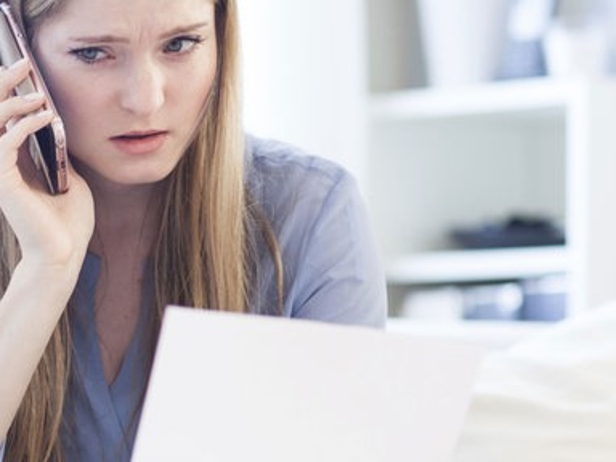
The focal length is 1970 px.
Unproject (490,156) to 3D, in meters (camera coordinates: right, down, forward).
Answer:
(0.38, -0.16, 4.18)

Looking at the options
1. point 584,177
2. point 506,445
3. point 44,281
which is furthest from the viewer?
point 584,177

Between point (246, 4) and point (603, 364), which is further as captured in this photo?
point (246, 4)

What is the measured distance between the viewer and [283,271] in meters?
1.49

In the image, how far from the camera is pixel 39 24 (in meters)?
1.36

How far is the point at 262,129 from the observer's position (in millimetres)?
3640

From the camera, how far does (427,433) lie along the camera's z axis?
101cm

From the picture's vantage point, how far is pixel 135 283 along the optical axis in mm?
1521

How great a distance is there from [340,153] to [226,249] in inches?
89.9

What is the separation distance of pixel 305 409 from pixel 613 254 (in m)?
2.72

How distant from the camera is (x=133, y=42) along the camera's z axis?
1.31m

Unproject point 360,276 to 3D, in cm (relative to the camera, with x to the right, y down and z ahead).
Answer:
(4, 3, 148)

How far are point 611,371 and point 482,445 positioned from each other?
0.52ft

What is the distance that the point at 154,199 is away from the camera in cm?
151

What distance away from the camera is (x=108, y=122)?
134 cm

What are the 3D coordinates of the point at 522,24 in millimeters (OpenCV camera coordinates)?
(403, -389, 3743)

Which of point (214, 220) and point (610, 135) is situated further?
point (610, 135)

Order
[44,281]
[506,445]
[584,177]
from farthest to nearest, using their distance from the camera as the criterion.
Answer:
[584,177]
[506,445]
[44,281]

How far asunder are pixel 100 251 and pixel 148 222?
0.04 metres

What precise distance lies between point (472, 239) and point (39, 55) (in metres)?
2.62

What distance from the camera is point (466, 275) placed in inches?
151

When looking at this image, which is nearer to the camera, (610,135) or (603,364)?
(603,364)

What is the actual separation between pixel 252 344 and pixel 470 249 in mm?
3064
